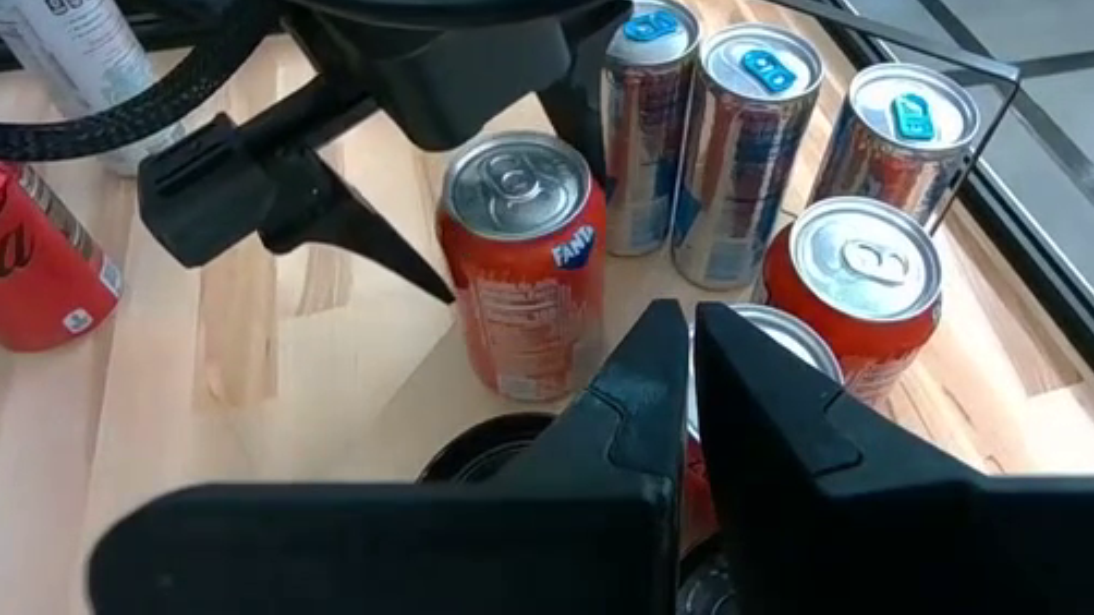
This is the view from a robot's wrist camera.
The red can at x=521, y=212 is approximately 5.8 cm in width.
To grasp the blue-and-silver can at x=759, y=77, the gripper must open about 4.8 cm.
